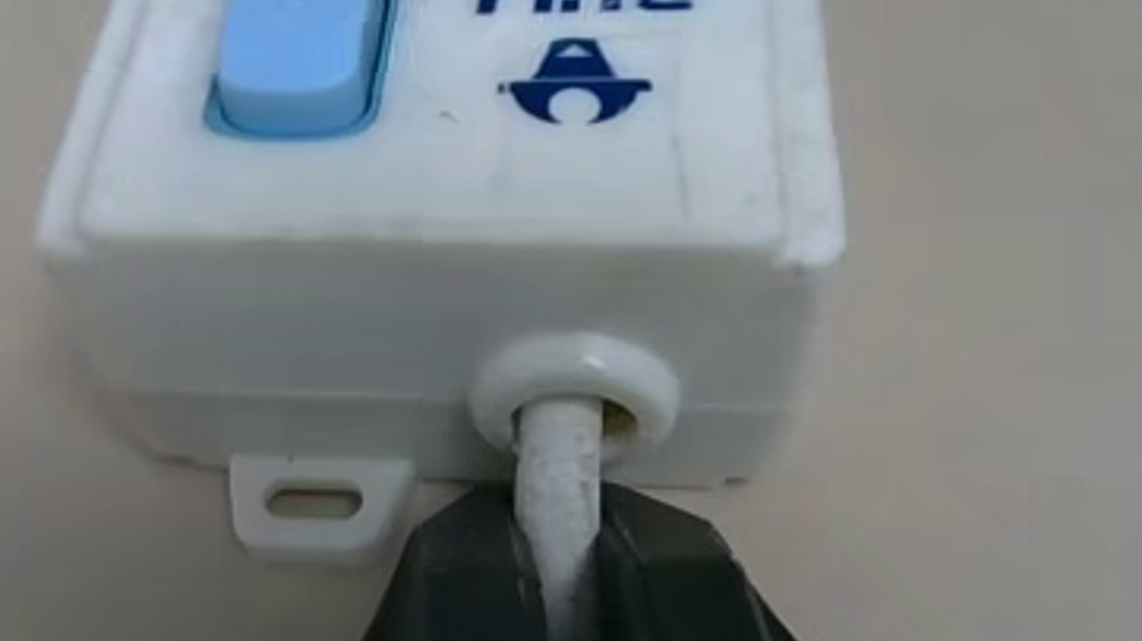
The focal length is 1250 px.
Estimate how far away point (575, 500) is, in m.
0.09
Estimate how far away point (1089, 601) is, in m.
0.11
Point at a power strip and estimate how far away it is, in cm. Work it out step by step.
Position in the image: (446, 140)
Edge pixels: (74, 113), (828, 113)
Span in pixels = 828 - 74 = 754 px
Actual span ~ 5.8 cm
Distance = focal length * actual span / span in pixels = 1250 * 5.8 / 754 = 9.6 cm
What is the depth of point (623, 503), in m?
0.09
